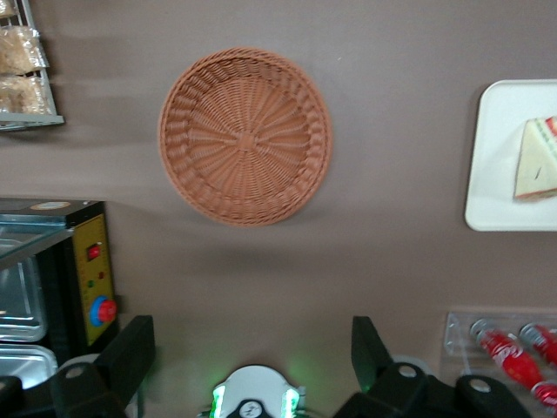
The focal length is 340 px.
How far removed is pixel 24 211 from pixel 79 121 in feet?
0.607

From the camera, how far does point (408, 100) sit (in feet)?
1.929

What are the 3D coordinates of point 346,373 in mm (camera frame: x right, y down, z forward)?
(145, 350, 738)

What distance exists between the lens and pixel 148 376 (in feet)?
2.500

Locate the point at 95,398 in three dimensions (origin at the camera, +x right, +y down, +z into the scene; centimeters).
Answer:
(-4.9, 4.9, 8.8)

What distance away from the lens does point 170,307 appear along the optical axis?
0.714 m

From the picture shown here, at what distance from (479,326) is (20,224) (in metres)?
0.869

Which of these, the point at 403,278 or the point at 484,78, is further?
the point at 403,278

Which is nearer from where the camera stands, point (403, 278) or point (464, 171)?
point (464, 171)

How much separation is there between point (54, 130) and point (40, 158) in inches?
2.56

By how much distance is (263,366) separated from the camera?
2.411 feet

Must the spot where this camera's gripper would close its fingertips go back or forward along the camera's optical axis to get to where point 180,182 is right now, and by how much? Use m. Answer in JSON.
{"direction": "forward", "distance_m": 0.429}

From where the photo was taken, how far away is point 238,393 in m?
0.674

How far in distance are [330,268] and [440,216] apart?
23.3cm

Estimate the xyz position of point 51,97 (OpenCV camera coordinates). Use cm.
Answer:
(-40.4, -20.5, 59.2)

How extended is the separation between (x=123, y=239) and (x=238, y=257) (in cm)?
23.5

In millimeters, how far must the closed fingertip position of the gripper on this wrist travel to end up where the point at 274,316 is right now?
569

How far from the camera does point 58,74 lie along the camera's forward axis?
602mm

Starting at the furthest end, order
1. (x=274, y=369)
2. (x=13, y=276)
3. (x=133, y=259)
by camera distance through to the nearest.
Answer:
(x=274, y=369), (x=133, y=259), (x=13, y=276)

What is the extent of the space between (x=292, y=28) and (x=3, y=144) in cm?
58.1

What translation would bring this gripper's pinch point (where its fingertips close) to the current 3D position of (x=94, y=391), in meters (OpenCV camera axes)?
(-0.041, -0.002, -0.069)

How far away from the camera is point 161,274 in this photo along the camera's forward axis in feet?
2.278

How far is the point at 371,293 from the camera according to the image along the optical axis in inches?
27.00

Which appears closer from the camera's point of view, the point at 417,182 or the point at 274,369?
the point at 417,182

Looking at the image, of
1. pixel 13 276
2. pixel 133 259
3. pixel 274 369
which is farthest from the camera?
pixel 274 369

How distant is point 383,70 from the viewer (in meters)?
0.577

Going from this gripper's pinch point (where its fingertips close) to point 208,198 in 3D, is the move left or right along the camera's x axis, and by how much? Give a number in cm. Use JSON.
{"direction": "left", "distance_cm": 11.9}
